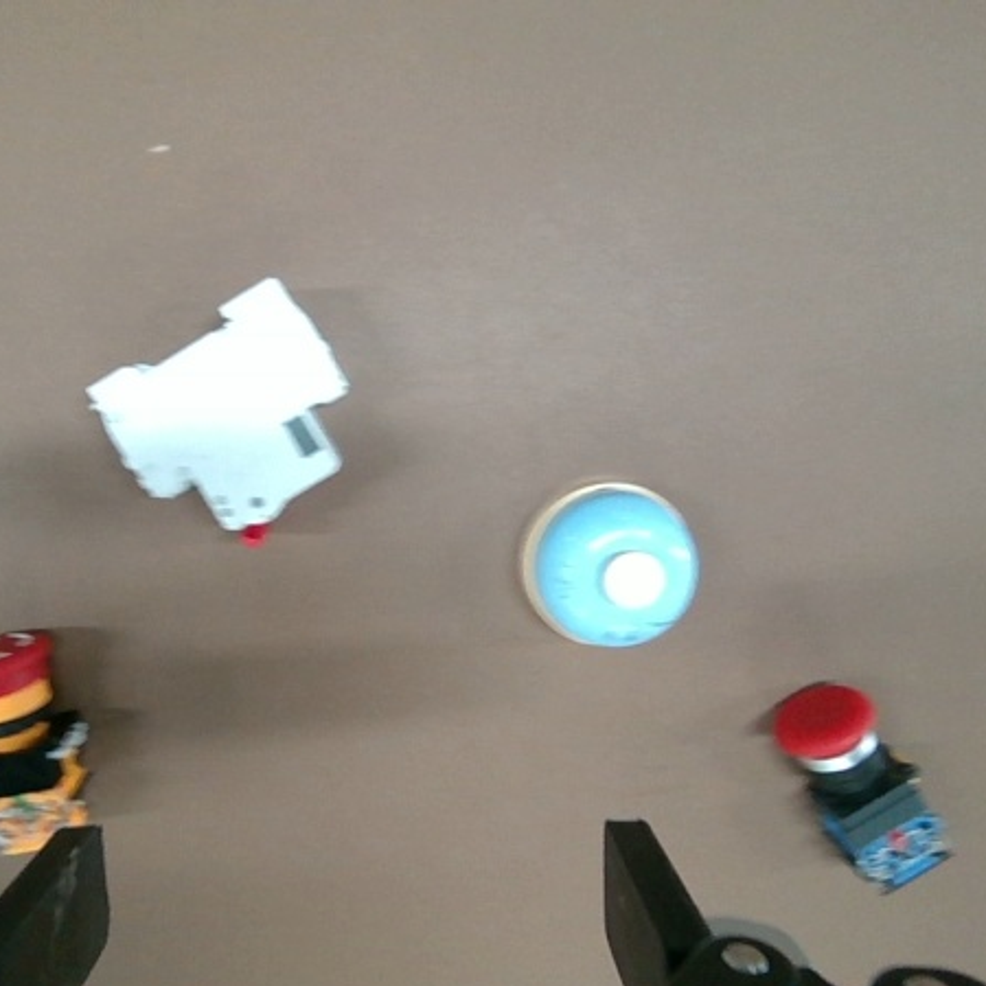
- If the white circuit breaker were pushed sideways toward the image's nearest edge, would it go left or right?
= left
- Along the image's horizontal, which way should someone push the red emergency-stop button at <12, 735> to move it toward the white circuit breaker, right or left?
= right
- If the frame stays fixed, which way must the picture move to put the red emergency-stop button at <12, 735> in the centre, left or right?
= right
